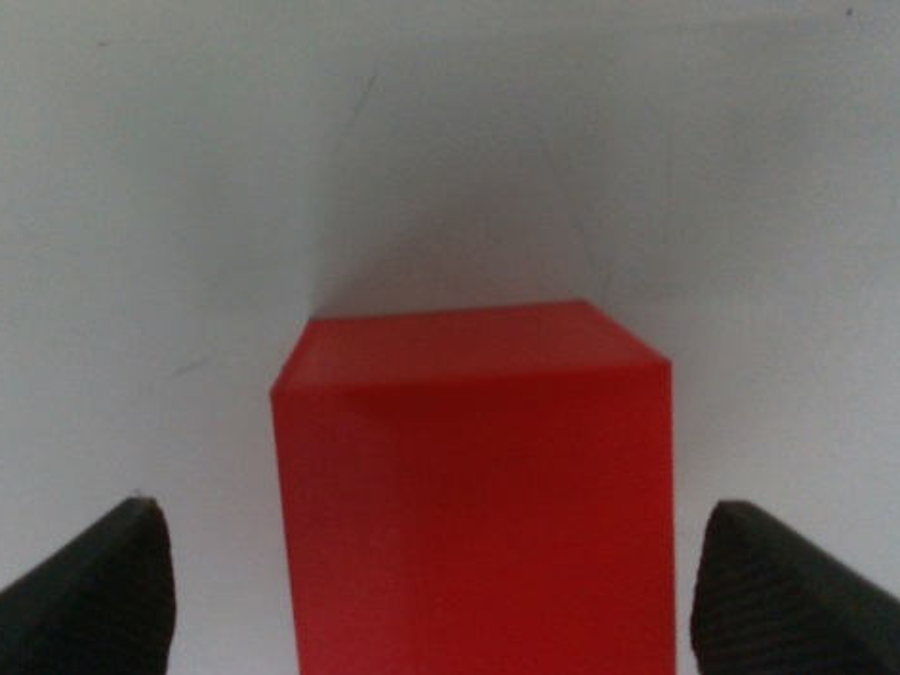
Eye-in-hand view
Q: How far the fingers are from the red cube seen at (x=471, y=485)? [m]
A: 0.015 m
